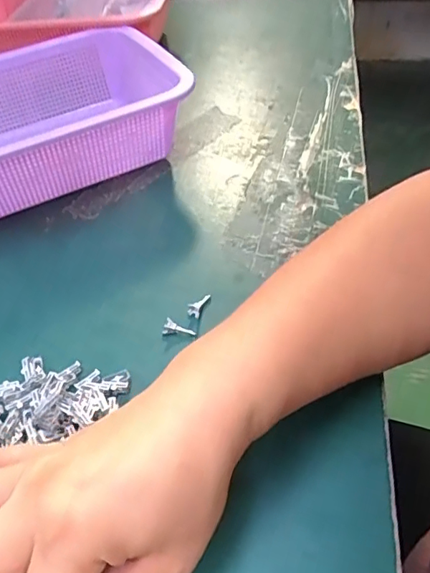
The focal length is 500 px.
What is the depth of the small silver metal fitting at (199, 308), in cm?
33.4
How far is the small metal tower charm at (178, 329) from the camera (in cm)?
32.0
